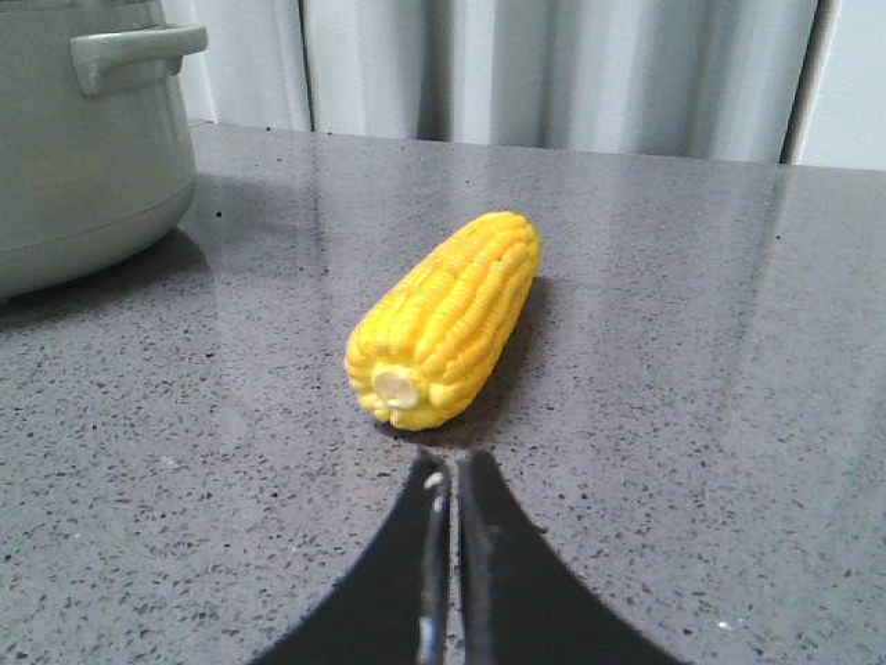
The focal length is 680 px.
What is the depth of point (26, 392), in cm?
26.9
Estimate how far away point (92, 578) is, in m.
0.190
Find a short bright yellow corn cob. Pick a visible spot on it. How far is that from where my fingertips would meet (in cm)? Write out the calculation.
Where the fingertips would meet: at (452, 502), depth ≈ 11.7 cm
Short bright yellow corn cob: at (425, 347), depth ≈ 23.0 cm
Ahead = object depth - fingertip depth = 23.0 - 11.7 = 11.3 cm
Right of the fingertips ≈ -0.8 cm
Down from the fingertips ≈ -2.2 cm
Distance = sqrt(ahead^2 + right^2 + down^2) = sqrt(11.3^2 + (-0.8)^2 + (-2.2)^2) = 11.5 cm
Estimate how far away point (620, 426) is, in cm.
26.0
